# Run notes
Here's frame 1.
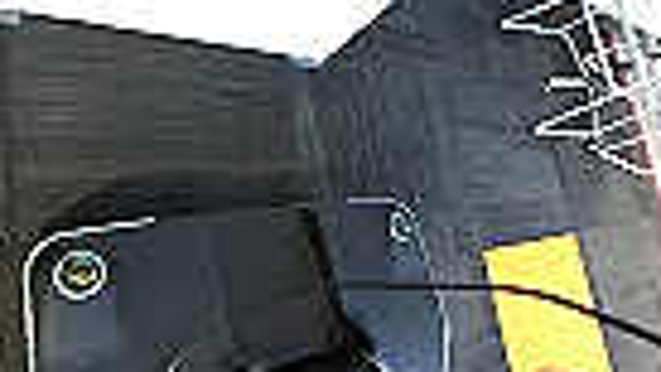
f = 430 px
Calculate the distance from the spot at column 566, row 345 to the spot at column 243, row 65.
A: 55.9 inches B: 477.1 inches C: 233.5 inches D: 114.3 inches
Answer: A
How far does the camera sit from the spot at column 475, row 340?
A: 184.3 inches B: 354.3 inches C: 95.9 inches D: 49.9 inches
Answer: D
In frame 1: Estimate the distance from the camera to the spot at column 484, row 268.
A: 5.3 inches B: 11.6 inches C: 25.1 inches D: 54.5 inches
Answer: D
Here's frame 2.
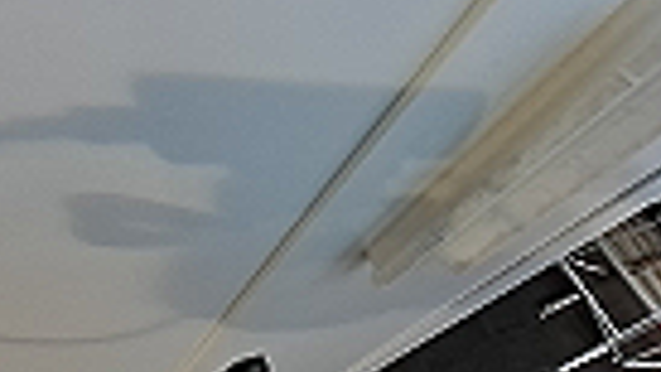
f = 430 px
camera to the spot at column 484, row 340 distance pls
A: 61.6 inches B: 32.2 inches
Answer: A
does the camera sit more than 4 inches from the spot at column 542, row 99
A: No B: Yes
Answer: B
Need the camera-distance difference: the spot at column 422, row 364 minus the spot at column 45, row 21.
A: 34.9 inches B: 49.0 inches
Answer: B
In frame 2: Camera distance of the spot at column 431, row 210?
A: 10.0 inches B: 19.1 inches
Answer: A
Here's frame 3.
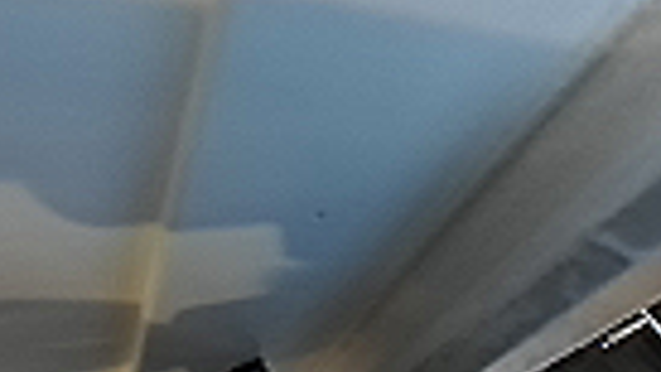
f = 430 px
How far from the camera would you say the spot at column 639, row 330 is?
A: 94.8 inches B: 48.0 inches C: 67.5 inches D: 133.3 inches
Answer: C
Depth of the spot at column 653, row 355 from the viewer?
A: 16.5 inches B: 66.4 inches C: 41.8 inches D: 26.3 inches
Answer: B
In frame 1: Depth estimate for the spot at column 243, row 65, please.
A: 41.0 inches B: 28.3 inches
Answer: A
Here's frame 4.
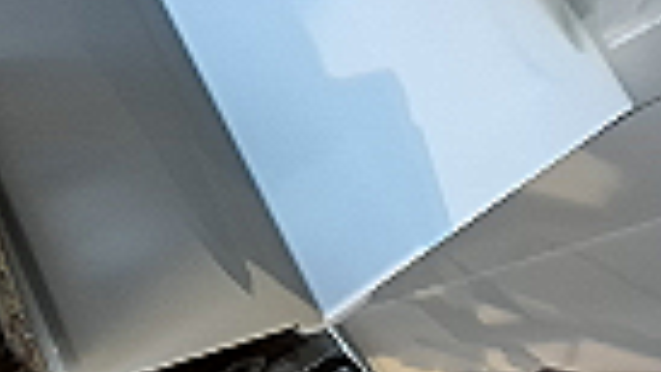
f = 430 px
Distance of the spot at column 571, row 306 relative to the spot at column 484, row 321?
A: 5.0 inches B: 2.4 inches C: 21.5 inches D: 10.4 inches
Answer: A
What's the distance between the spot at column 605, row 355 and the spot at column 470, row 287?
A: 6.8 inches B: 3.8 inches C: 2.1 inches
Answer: A
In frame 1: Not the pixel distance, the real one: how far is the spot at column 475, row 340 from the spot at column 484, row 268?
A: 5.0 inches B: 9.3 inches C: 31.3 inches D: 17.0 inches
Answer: B
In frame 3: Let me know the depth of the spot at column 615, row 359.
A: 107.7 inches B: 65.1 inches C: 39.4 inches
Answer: B
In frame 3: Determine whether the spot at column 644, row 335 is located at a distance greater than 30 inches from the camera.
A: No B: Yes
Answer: B
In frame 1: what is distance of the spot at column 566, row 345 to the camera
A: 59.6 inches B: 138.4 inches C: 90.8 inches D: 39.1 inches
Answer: A
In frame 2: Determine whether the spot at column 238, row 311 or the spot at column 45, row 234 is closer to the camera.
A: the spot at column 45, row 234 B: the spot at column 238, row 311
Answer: A
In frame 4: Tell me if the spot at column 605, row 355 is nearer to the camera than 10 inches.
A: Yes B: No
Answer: B
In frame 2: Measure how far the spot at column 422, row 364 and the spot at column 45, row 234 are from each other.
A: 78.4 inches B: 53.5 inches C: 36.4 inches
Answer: B
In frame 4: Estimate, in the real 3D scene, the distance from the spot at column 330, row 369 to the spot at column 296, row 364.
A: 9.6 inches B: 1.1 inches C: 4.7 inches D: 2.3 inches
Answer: D
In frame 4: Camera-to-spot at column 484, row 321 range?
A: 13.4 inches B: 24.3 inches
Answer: B
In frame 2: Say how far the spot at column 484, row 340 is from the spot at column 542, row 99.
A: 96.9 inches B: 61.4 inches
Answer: B
